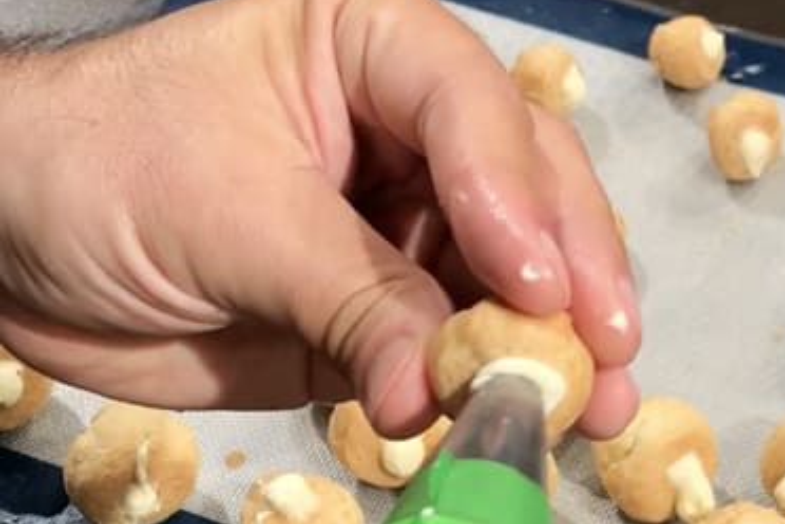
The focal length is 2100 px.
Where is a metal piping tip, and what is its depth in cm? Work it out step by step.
Pixel: (503, 425)
Opposite edges: (469, 400), (543, 461)
Apparent size = √((543 − 469)² + (461 − 400)²) = 96 px
Physical size ≈ 1.9 cm
Depth = focal length × physical size / apparent size = 2100 × 1.9 / 96 = 41.6 cm
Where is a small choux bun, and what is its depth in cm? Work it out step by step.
Pixel: (511, 353)
Opposite edges: (431, 341), (594, 377)
Apparent size = √((594 − 431)² + (377 − 341)²) = 167 px
Physical size ≈ 3.5 cm
Depth = focal length × physical size / apparent size = 2100 × 3.5 / 167 = 44.0 cm
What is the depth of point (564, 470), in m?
0.620
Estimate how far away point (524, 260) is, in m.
0.446
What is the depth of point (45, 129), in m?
0.508
